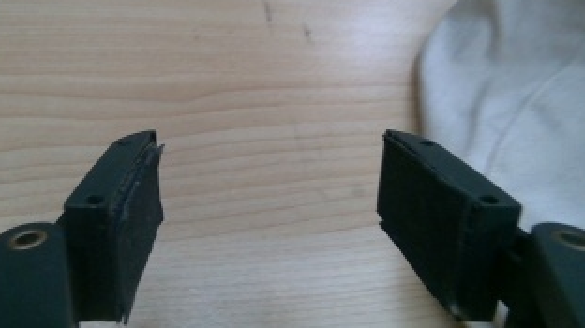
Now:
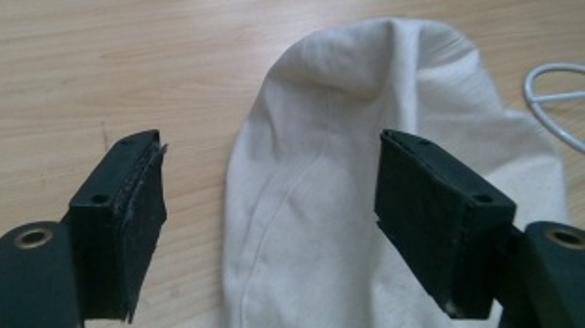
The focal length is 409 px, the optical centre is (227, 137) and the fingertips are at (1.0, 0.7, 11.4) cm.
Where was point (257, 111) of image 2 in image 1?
[470, 4]
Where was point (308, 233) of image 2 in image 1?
[570, 149]
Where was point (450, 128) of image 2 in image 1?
out of view
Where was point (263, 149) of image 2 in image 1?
[474, 50]
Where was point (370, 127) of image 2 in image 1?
out of view
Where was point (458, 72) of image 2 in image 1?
out of view
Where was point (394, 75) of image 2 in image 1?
out of view
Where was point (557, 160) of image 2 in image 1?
out of view
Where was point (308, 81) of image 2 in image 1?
out of view
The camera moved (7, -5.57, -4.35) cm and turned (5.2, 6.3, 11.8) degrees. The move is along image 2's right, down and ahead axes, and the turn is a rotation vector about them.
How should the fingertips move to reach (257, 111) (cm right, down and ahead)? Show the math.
In image 1: (470, 4)
Lens distortion: small
Without the rotation = (470, 4) rotated by (-5.2, -6.3, -11.8) degrees = (382, 11)
Shift in x = 382 - 257 = 125 px
Pixels from centre = 382 - 227 = 155 px
Depth = (focal length × move right - pixels from centre × move ahead) / shift = (409 × 7 - 155 × (-4.35)) / 125 = (2863 - (-674.25)) / 125 = 3537.25 / 125 = 28.3 cm
Right of the camera = (x - centre x) × depth / focal length = (257 - 227) × 28.3 / 409 = 2.1 cm
Down from the camera = (y - centre y) × depth / focal length = (111 - 137) × 28.3 / 409 = -1.8 cm
From the fingertips = (right, down, depth) - fingertips = (2.1, -1.8, 28.3) - (1.0, 0.7, 11.4) = (1.1, -2.5, 16.9) cm
Between the fingers? no
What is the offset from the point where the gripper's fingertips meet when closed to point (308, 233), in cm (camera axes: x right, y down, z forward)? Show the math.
In image 1: (570, 149)
Lens distortion: small
Without the rotation = (570, 149) rotated by (-5.2, -6.3, -11.8) degrees = (499, 123)
Shift in x = 499 - 308 = 191 px
Pixels from centre = 499 - 227 = 272 px
Depth = (focal length × move right - pixels from centre × move ahead) / shift = (409 × 7 - 272 × (-4.35)) / 191 = (2863 - (-1183.2)) / 191 = 4046.2 / 191 = 21.2 cm
Right of the camera = (x - centre x) × depth / focal length = (308 - 227) × 21.2 / 409 = 4.2 cm
Down from the camera = (y - centre y) × depth / focal length = (233 - 137) × 21.2 / 409 = 5.0 cm
From the fingertips = (right, down, depth) - fingertips = (4.2, 5.0, 21.2) - (1.0, 0.7, 11.4) = (3.2, 4.3, 9.8) cm
Between the fingers? no
